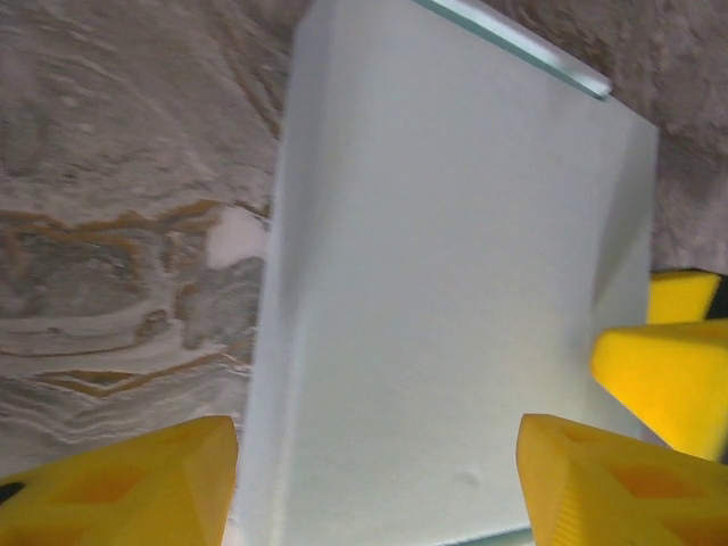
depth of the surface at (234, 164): 13.2 centimeters
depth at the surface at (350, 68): 10.9 centimeters
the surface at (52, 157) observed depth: 10.9 centimeters
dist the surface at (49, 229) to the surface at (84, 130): 2.7 centimeters
